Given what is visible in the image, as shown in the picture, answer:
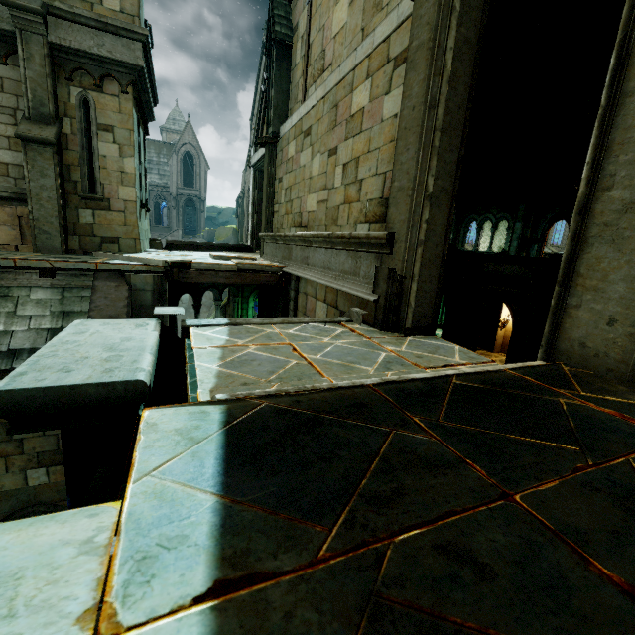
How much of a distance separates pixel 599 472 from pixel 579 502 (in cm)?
26

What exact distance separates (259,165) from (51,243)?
859cm

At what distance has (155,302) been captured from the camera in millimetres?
7039

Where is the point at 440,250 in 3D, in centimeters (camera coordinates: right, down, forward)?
(162, -88, 420)

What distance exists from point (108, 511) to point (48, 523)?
0.13 m

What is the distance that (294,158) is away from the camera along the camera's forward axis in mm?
8938

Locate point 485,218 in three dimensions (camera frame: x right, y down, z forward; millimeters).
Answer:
(9510, -5582, 17953)

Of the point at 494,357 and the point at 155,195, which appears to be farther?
the point at 155,195

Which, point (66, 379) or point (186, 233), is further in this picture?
point (186, 233)

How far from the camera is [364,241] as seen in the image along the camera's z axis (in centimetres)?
471

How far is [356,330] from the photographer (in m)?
4.33

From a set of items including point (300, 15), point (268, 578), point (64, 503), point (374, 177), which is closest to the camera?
point (268, 578)

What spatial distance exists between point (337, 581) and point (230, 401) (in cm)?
90

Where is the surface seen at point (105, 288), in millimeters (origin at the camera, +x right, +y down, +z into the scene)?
(-4384, -606, 6570)

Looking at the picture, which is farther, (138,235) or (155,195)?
(155,195)

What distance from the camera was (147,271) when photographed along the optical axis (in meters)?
6.91

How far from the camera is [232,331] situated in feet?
12.7

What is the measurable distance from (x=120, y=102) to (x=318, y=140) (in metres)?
4.81

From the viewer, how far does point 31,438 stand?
632 cm

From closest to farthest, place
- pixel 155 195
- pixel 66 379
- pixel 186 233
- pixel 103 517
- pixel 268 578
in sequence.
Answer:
1. pixel 268 578
2. pixel 103 517
3. pixel 66 379
4. pixel 155 195
5. pixel 186 233

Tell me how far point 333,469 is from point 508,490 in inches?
22.6

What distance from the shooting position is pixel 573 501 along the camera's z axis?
1017mm

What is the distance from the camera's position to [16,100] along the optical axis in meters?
6.82
